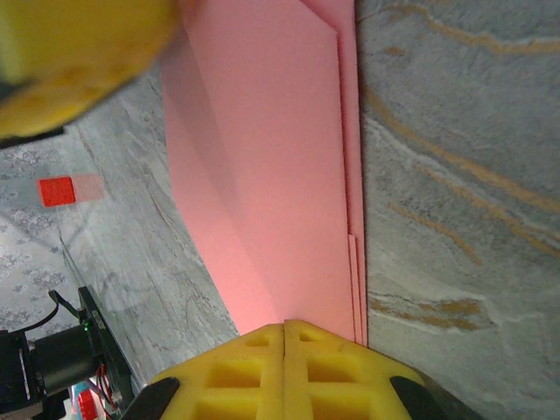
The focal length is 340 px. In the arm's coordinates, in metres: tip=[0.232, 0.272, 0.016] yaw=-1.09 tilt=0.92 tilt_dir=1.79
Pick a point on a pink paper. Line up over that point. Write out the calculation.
Pink paper: at (263, 165)
Where the gripper would land: (298, 333)
Error right in the image ≈ -0.011 m
Error up in the image ≈ 0.046 m
Image right, in the arm's axes = (cos(yaw), sin(yaw)) = (cos(-1.09), sin(-1.09)) = (0.462, -0.887)
Image up, in the arm's axes = (-sin(yaw), cos(yaw)) = (0.887, 0.462)
Move = error right · image right + error up · image up = -0.011 · (0.462, -0.887) + 0.046 · (0.887, 0.462) = (0.036, 0.031) m
Goal = tip + move = (0.232, 0.272) + (0.036, 0.031) = (0.268, 0.303) m
Length of the move = √(0.036² + 0.031²) = 0.048 m
Lined up before the move (within 0.02 m)? 0.048 ≥ 0.02, so no
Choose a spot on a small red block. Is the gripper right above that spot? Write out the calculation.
Small red block: at (55, 190)
Where the gripper would land: (298, 333)
Error right in the image ≈ -0.374 m
Error up in the image ≈ -0.003 m
Image right, in the arm's axes = (cos(yaw), sin(yaw)) = (cos(-1.09), sin(-1.09)) = (0.462, -0.887)
Image up, in the arm's axes = (-sin(yaw), cos(yaw)) = (0.887, 0.462)
Move = error right · image right + error up · image up = -0.374 · (0.462, -0.887) + (-0.003) · (0.887, 0.462) = (-0.175, 0.330) m
Goal = tip + move = (0.232, 0.272) + (-0.175, 0.330) = (0.057, 0.602) m
Length of the move = √((-0.175)² + 0.330²) = 0.374 m
Lined up (within 0.02 m)? 0.374 ≥ 0.02, so no
